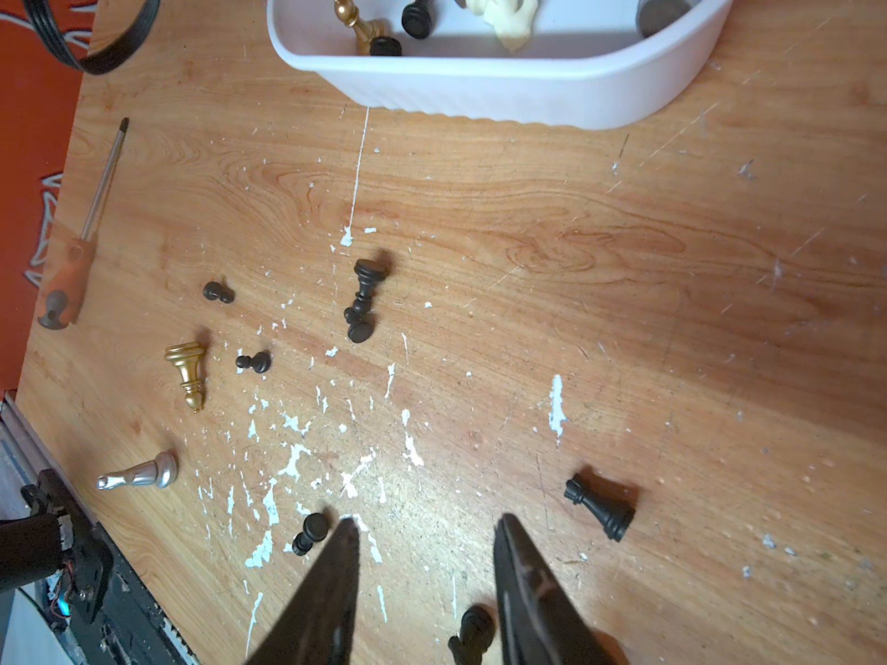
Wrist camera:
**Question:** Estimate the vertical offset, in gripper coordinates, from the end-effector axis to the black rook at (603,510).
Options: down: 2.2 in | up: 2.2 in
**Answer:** down: 2.2 in

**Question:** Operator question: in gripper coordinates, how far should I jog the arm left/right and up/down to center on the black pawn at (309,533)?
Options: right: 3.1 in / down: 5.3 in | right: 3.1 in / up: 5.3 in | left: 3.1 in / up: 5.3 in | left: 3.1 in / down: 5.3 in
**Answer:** left: 3.1 in / down: 5.3 in

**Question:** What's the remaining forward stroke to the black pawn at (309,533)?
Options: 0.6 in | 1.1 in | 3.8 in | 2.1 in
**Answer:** 3.8 in

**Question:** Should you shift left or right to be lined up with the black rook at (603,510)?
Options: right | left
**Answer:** right

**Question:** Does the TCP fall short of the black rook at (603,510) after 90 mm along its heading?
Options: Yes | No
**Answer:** No

